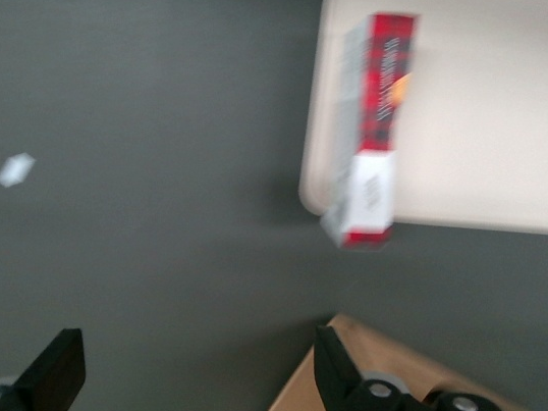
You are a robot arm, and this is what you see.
lateral correction for the beige tray at (x=477, y=106): Right
TCP to the beige tray at (x=477, y=106) along tool axis: 30.9 cm
Up/down (gripper camera) from the tool axis to the beige tray at (x=477, y=106): Up
